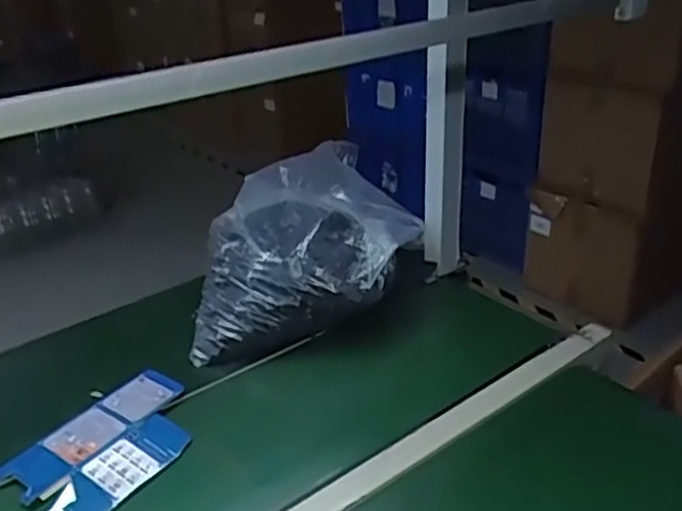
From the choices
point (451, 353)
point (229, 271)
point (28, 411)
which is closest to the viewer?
point (28, 411)

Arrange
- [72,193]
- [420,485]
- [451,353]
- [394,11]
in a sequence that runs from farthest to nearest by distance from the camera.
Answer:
[72,193], [394,11], [451,353], [420,485]

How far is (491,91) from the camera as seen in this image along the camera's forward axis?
224.0 cm

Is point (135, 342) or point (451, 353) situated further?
point (451, 353)

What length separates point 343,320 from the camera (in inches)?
41.13

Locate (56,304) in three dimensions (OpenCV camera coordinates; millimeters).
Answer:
(-1045, 178, 2560)

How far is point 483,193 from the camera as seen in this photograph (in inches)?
98.38

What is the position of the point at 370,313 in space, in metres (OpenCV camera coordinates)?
(0.045, 0.089, 1.070)

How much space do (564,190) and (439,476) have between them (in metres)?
1.61

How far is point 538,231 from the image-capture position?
2.30 metres

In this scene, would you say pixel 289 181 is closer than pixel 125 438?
No

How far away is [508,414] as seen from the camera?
0.84 meters

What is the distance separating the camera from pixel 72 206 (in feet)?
8.56

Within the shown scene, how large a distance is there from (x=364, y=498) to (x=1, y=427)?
18.25 inches

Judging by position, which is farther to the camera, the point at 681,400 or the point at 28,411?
the point at 681,400

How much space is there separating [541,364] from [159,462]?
1.764 feet

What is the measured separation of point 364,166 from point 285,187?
168.1 centimetres

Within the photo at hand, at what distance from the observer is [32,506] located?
77.7 centimetres

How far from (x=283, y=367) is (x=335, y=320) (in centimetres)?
10.3

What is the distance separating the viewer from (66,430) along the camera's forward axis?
2.796ft

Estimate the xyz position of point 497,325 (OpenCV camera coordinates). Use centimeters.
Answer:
(24.6, 11.0, 109.3)

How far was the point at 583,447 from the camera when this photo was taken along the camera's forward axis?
2.727 feet
